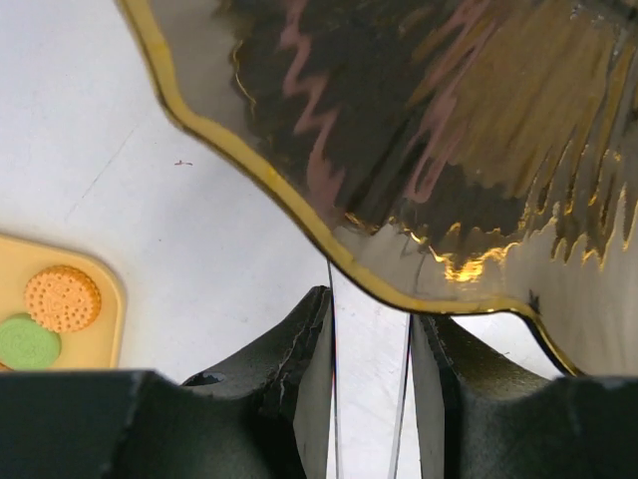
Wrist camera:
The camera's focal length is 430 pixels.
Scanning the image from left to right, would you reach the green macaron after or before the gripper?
before
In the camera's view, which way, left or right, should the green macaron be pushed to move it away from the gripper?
left
